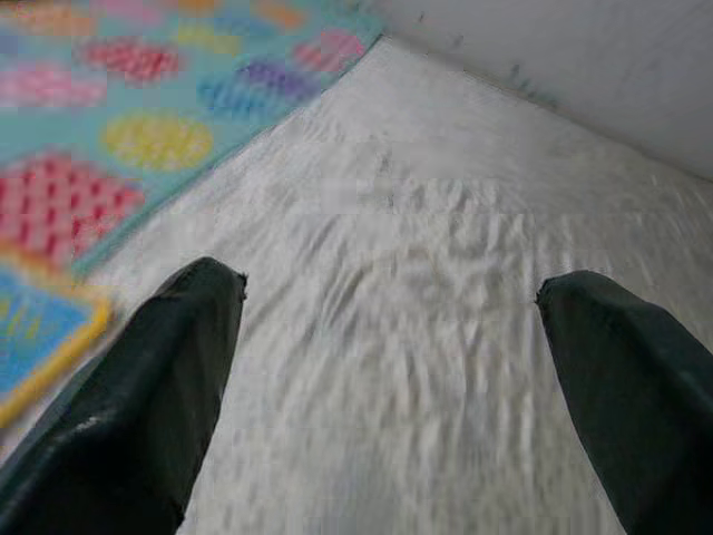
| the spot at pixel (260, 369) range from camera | 384 mm |
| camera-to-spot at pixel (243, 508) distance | 303 mm |
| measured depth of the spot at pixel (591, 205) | 854 mm |
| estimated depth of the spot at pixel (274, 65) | 861 mm |
